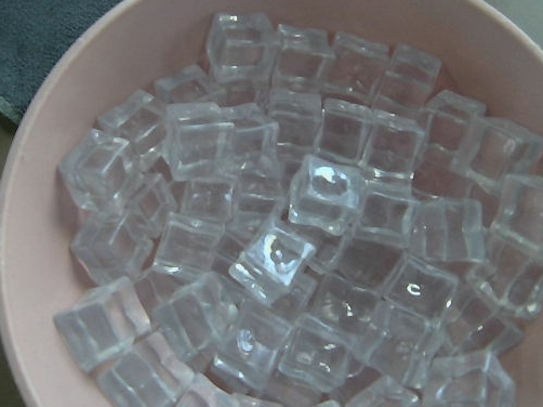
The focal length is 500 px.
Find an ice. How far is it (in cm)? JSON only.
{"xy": [98, 328], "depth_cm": 17.1}
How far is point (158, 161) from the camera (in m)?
0.205
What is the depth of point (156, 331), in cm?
18.8
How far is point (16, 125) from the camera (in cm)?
26.4
